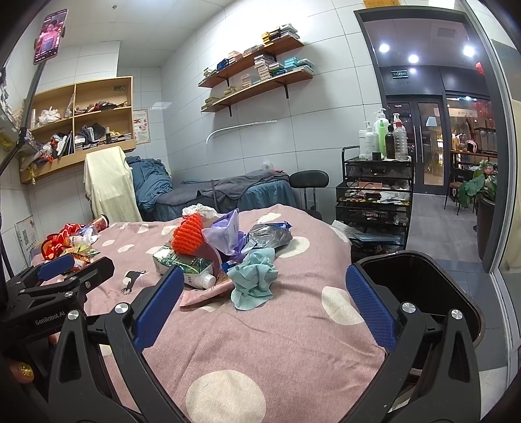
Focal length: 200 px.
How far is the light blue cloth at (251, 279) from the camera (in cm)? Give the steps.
Physical span ≈ 5.7 cm
Endpoints: (233, 282), (277, 275)
Apparent span = √((277 - 233)² + (282 - 275)²) = 45 px
Distance from the camera = focal length · physical span / apparent span = 200 · 5.7 / 45 = 25.3 cm
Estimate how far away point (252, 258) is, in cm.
27.3
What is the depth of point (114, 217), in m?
1.362
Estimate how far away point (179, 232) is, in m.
0.337
